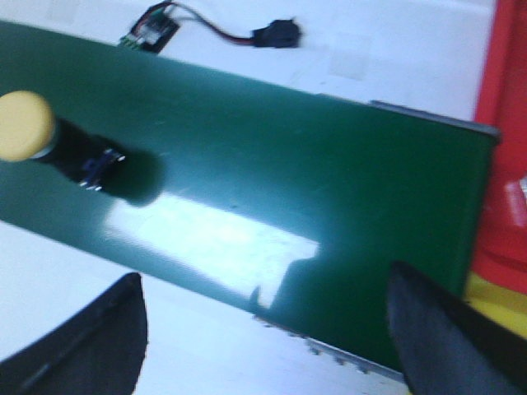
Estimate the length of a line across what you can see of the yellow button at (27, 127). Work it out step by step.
Actual size ≈ 3.3 cm
Edges: (27, 91), (27, 158)
Size in pixels = 158 − 91 = 67 px
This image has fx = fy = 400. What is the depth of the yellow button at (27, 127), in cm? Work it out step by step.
Distance from the camera = focal length × actual size / size in pixels = 400 × 3.3 / 67 = 19.7 cm
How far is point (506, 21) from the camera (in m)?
0.300
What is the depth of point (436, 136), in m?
0.248
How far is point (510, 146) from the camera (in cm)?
30.7
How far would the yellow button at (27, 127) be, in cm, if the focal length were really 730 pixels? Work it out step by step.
Distance from the camera = focal length × actual size / size in pixels = 730 × 3.3 / 67 = 36.0 cm
